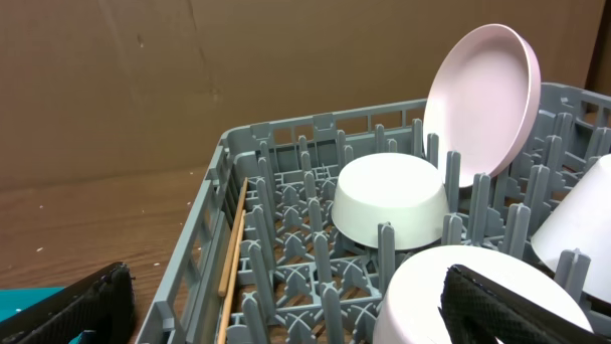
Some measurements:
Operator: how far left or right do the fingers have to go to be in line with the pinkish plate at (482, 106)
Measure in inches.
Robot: Right: 9.2 in
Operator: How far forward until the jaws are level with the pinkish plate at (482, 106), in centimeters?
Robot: 31.2 cm
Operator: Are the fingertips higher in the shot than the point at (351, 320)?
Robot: Yes
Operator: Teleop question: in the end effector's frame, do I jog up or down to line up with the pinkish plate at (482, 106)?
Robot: Down
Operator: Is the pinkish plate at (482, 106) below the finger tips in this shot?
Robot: No
